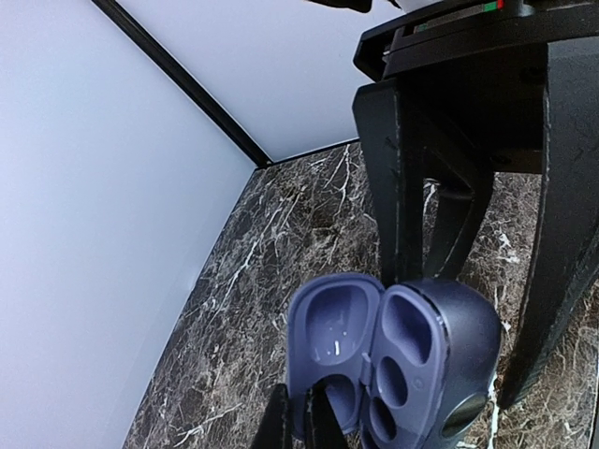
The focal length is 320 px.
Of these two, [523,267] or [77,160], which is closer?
[523,267]

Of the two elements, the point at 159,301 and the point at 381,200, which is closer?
the point at 381,200

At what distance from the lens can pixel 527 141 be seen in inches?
3.20

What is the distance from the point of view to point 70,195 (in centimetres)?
52.8

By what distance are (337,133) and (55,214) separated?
0.635 meters

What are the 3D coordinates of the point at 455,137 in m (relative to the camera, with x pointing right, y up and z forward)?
(0.056, 0.030, 0.097)

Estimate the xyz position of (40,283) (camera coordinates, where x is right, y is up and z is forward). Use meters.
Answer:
(-0.470, -0.109, 0.468)

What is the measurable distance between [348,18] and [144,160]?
20.06 inches

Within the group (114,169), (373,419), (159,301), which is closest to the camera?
(373,419)

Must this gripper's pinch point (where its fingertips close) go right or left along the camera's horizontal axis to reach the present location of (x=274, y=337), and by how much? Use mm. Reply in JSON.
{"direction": "left", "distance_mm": 27}

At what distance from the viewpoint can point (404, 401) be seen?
66mm

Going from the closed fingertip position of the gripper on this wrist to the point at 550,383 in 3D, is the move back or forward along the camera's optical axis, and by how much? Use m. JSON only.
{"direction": "forward", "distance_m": 0.107}

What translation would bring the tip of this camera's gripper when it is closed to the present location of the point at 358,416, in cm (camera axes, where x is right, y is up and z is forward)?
(1.9, -0.6, -0.6)

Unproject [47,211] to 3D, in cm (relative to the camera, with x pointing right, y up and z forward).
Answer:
(-46.7, 2.6, 49.0)

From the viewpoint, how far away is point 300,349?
8.3 cm

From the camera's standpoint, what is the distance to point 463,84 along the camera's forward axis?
0.072 metres

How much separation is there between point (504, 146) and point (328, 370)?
0.093 m

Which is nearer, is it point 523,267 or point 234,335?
point 523,267

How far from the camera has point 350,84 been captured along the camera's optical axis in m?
0.597

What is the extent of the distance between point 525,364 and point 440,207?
73mm

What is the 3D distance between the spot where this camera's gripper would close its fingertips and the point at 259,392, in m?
0.360

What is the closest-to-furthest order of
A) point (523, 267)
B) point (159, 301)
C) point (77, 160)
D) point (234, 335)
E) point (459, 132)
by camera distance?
point (459, 132)
point (523, 267)
point (234, 335)
point (77, 160)
point (159, 301)

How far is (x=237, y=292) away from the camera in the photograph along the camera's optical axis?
0.570 m

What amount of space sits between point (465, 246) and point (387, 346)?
0.181ft

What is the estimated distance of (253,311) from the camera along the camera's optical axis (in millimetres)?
512

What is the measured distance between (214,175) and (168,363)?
46.0cm

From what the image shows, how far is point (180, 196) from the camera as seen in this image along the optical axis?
712mm
